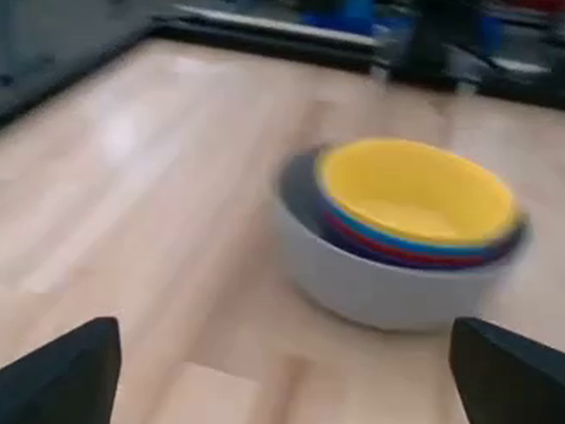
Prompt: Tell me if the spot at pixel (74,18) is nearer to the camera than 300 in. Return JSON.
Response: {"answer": true}

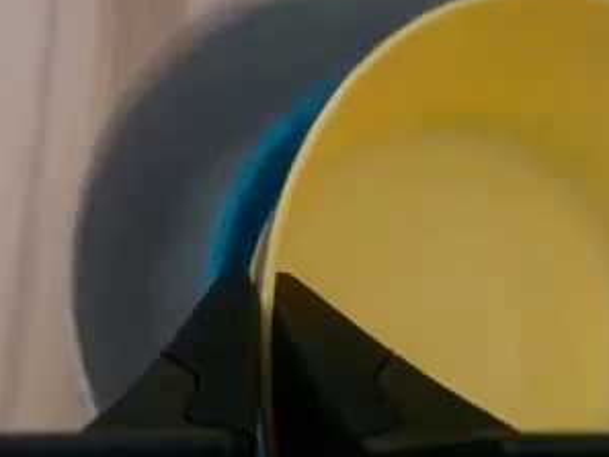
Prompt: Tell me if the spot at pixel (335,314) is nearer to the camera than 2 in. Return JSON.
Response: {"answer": false}

